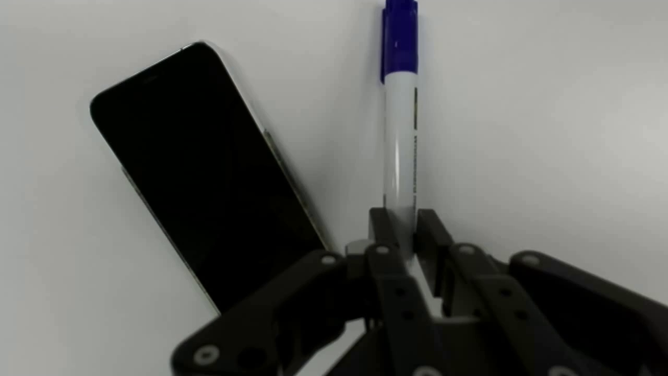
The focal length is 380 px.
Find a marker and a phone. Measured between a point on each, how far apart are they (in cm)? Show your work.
Marker: at (402, 167), depth ≈ 17.3 cm
Phone: at (186, 137), depth ≈ 19.5 cm
Offset in the image plane ≈ 10.7 cm
Depth offset = 19.5 - 17.3 = 2.2 cm
Distance = sqrt(offset in the image plane^2 + depth offset^2) = sqrt(10.7^2 + 2.2^2) = 10.9 cm
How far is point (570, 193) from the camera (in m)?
0.22
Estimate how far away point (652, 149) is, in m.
0.21
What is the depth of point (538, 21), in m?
0.20
